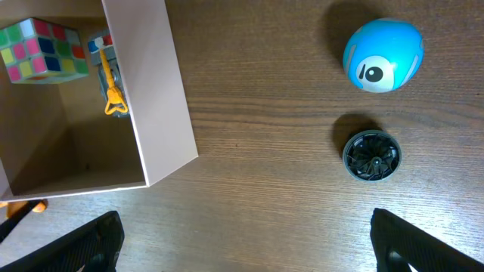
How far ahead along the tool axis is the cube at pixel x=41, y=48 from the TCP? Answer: roughly 20.0 centimetres
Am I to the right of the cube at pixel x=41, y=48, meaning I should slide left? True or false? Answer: true
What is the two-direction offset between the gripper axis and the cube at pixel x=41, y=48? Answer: 21.3 centimetres left, then 4.8 centimetres up
